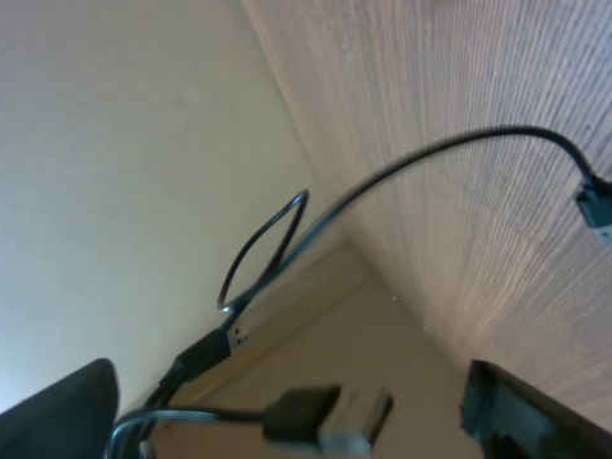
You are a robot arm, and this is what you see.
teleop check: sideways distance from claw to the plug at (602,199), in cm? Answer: 12.0 centimetres right
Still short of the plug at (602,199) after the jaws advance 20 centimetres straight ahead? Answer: No
